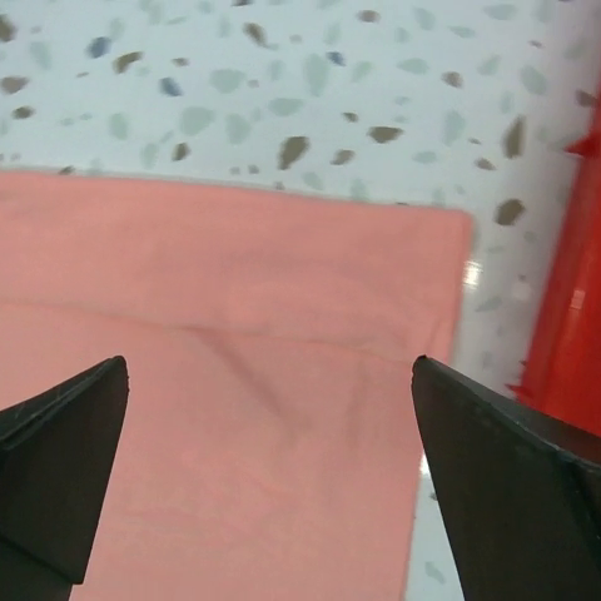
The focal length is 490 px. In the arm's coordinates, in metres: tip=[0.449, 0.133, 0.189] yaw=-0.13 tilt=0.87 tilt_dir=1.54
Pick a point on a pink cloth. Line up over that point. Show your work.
Pink cloth: at (269, 318)
Spot straight below the gripper: (300, 332)
Gap right in the image ≈ -0.020 m
Gap up in the image ≈ 0.009 m
Image right, in the arm's axes = (cos(yaw), sin(yaw)) = (cos(-0.13), sin(-0.13)) = (0.992, -0.130)
Image up, in the arm's axes = (-sin(yaw), cos(yaw)) = (0.130, 0.992)
Move = gap right × image right + gap up × image up = -0.020 × (0.992, -0.130) + 0.009 × (0.130, 0.992) = (-0.019, 0.012) m
Target = tip + move = (0.449, 0.133) + (-0.019, 0.012) = (0.430, 0.145) m
Length of the move = √((-0.019)² + 0.012²) = 0.022 m
Lined up before the move (within 0.02 m)? 0.022 ≥ 0.02, so no
